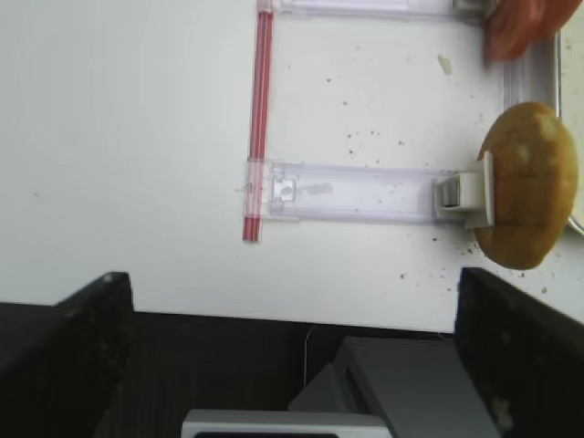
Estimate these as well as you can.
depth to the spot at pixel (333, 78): 0.303 m
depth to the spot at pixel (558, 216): 0.203 m
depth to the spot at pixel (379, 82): 0.302 m
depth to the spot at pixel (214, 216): 0.292 m
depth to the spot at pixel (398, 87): 0.302 m
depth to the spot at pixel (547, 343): 0.082 m
